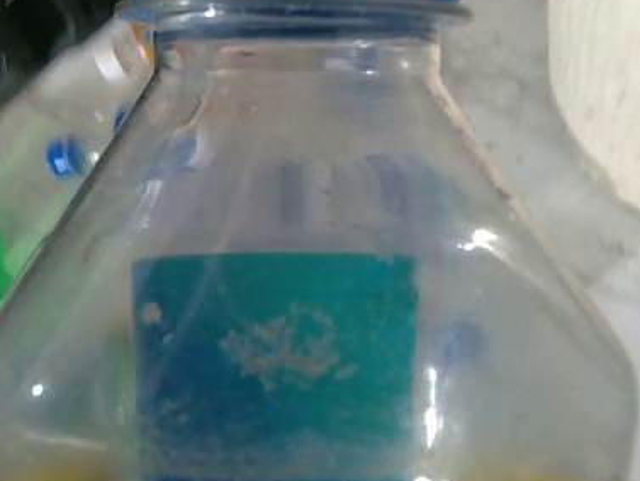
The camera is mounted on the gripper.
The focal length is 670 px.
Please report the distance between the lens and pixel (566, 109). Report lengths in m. 0.41 meters
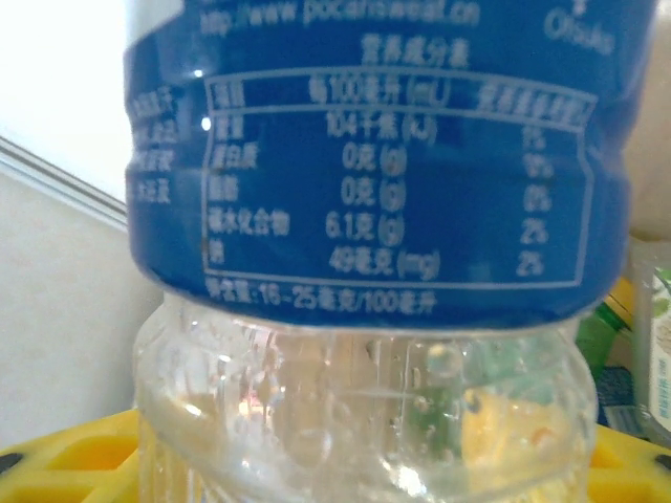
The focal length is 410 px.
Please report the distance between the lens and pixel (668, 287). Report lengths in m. 0.20 meters
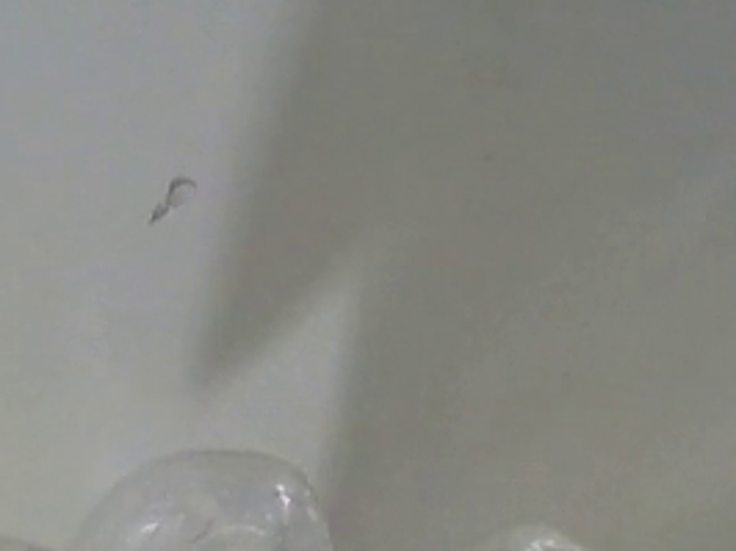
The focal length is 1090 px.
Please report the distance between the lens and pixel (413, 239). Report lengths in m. 0.10 meters
